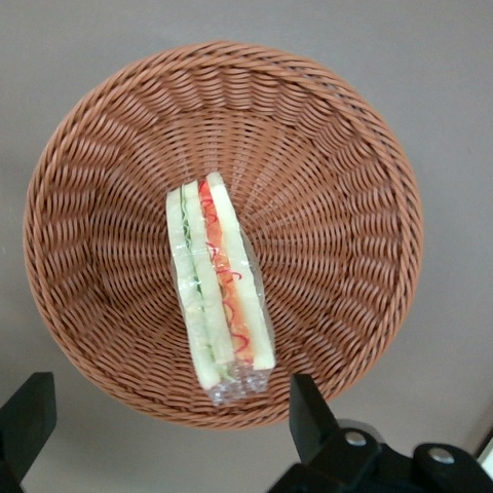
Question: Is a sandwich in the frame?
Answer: Yes

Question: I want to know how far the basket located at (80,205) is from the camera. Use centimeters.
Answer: 32.0

